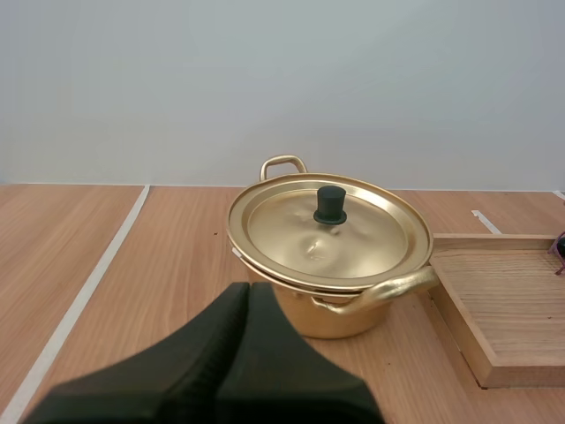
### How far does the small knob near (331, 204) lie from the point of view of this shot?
273mm

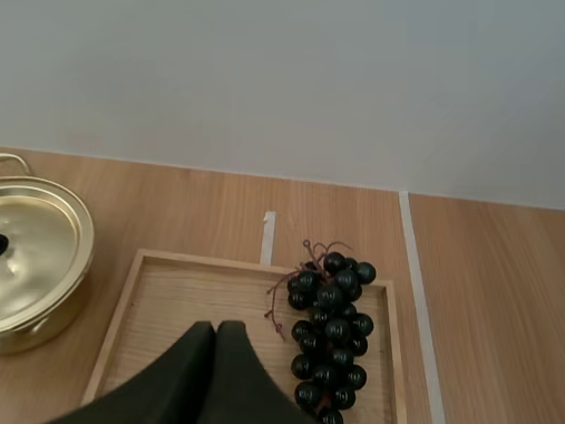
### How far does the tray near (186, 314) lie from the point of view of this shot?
408mm

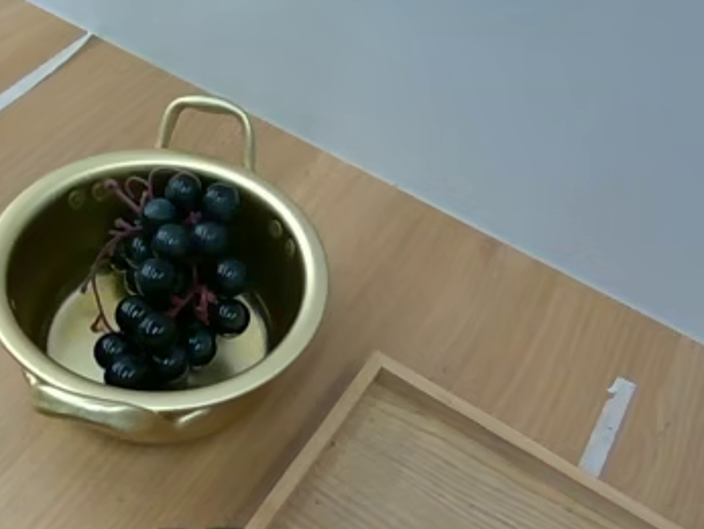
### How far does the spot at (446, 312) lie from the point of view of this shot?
487mm

